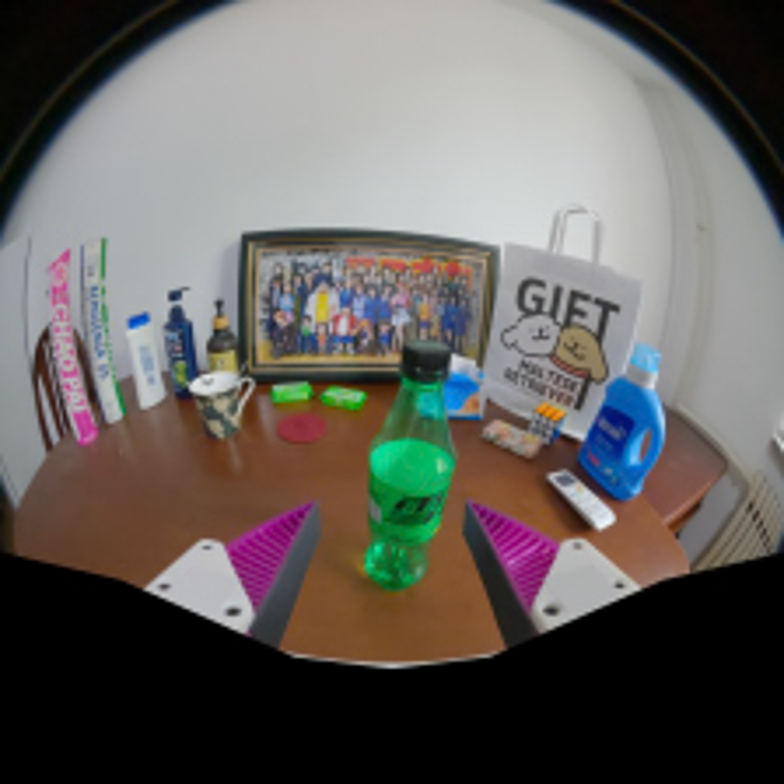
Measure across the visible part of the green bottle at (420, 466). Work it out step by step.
True size ≈ 5.6 cm
Opposite edges: (372, 465), (453, 468)
Size in pixels = √((453 - 372)² + (468 - 465)²) = 81 px
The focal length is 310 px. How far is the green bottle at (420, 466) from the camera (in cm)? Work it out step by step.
Depth = focal length · true size / size in pixels = 310 · 5.6 / 81 = 21.4 cm
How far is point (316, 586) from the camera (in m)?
0.262
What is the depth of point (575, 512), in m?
0.364
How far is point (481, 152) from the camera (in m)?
0.608
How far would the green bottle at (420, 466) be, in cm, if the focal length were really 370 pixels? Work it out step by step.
Depth = focal length · true size / size in pixels = 370 · 5.6 / 81 = 25.6 cm
